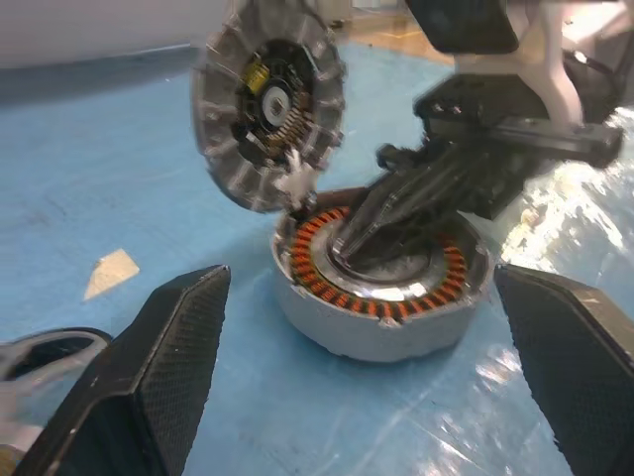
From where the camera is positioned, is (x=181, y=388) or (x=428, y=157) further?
(x=428, y=157)

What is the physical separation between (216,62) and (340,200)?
8.8 centimetres

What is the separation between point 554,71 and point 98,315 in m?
0.216

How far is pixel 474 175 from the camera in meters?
0.160

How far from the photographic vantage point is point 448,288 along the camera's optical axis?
15.7 centimetres

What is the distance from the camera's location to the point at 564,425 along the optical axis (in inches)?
2.95

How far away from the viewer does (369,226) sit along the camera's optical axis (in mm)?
158

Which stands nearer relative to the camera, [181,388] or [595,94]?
[181,388]

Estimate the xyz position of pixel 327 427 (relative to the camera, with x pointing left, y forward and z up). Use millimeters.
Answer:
(-3, 141, -67)

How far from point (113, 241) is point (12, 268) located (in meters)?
0.049

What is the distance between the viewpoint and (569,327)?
73mm

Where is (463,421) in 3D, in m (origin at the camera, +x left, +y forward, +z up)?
(-0.053, 0.146, -0.067)

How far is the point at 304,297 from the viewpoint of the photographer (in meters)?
0.147

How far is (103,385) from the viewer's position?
0.059 m

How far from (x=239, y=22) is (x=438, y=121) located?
0.290 feet

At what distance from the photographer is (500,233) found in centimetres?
24.3

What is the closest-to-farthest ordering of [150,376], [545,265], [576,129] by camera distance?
[150,376]
[576,129]
[545,265]

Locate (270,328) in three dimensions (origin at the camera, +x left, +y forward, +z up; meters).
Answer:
(0.022, 0.175, -0.039)

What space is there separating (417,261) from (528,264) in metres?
0.092

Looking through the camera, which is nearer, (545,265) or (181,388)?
(181,388)

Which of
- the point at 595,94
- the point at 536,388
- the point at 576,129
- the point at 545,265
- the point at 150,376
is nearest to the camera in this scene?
the point at 150,376

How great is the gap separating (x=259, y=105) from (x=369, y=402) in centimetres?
12.5

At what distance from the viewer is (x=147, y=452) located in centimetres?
6.3
